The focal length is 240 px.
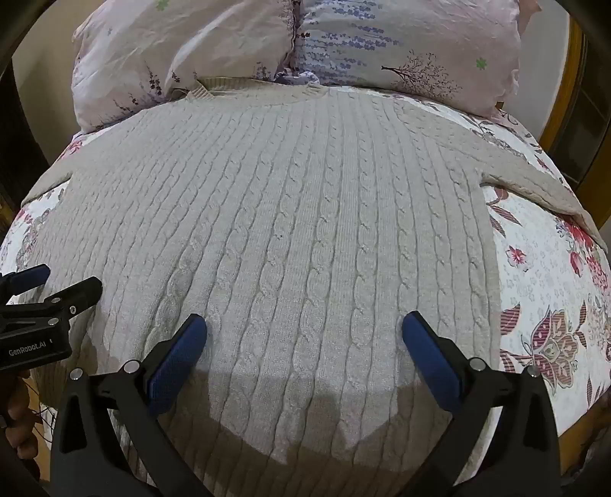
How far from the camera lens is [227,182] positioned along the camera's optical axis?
0.17m

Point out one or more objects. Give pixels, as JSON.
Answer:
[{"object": "bedspread", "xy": [546, 291]}]

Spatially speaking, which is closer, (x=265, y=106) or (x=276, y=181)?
(x=276, y=181)

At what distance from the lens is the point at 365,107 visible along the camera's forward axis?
0.23 meters

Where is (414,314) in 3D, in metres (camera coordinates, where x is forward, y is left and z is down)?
(0.099, -0.052, 0.030)

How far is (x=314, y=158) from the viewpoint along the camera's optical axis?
17.9 centimetres

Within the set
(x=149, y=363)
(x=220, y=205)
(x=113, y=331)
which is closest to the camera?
(x=149, y=363)

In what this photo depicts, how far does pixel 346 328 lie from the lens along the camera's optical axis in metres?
0.11

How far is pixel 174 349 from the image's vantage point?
0.249 ft

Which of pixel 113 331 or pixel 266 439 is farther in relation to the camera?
pixel 113 331

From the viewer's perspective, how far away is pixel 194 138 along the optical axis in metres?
0.21

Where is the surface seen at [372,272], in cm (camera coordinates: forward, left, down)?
(12.4, -3.7, 1.2)

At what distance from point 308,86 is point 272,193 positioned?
232 millimetres

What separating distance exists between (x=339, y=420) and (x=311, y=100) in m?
0.31

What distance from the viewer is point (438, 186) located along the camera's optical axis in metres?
0.16

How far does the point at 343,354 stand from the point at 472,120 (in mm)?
419

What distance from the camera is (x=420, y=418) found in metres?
0.08

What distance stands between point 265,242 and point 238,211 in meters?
0.03
